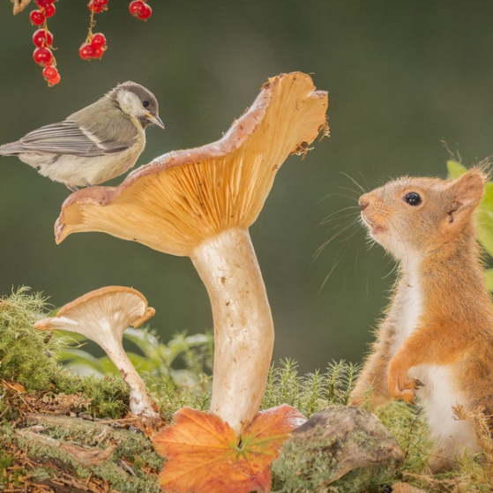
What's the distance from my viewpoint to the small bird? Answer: 64.7cm.
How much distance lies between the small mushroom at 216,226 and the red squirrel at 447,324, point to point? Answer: About 14.3cm, straight-line.
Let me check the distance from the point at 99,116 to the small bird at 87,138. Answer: Somewhere around 2.0cm.
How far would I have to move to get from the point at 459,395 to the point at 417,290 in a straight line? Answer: My estimate is 7.1cm.
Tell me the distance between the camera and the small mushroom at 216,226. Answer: 61.8cm, roughly.
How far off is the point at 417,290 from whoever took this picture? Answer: Maybe 69.1cm.
